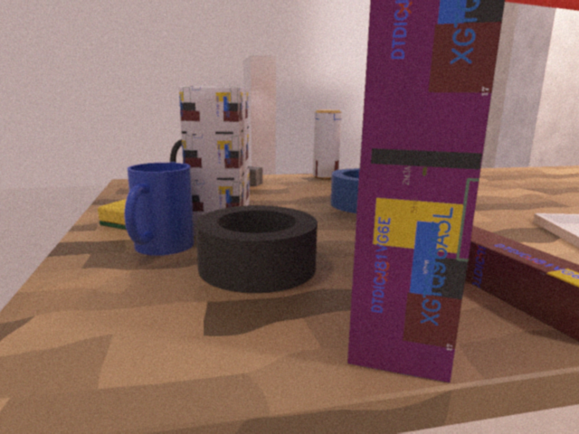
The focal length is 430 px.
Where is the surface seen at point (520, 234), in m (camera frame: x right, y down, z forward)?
(0.285, 0.022, 0.535)

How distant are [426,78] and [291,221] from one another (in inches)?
9.16

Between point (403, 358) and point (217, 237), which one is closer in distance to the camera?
point (403, 358)

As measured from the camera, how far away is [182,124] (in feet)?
1.541

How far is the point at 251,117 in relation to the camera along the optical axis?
222.0 centimetres

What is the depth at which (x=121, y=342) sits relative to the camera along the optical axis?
0.291 meters

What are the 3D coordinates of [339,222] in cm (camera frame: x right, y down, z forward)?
(6.6, 0.8, 57.0)

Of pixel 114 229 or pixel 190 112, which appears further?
pixel 114 229

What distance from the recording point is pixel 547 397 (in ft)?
0.903

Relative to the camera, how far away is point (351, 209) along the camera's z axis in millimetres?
617

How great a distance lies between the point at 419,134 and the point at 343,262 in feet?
0.757

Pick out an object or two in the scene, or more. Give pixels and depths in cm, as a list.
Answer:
- box [551, 288]: 31.9 cm
- mug [159, 208]: 43.2 cm

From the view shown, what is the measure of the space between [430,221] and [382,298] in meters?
0.055

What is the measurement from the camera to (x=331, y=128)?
0.822 metres

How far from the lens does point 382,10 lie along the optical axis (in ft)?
0.700

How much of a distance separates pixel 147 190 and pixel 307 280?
0.597ft

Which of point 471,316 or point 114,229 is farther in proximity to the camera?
point 114,229

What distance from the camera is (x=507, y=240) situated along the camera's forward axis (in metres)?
0.389
